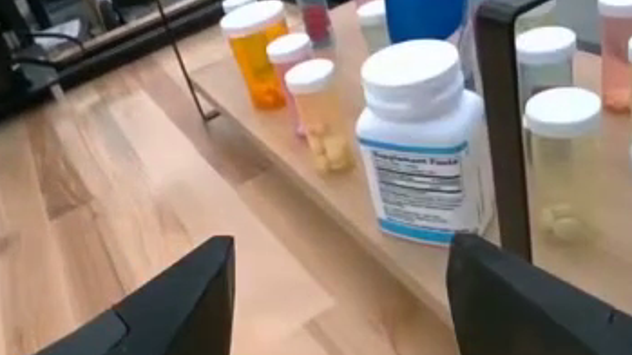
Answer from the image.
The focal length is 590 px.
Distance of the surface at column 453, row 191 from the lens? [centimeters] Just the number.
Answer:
24.3
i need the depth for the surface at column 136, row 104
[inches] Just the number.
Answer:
24.2
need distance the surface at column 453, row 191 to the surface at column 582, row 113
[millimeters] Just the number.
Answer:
56
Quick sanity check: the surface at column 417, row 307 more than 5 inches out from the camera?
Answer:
yes
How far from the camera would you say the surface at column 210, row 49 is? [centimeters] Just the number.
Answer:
69.1
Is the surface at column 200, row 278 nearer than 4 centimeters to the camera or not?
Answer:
no
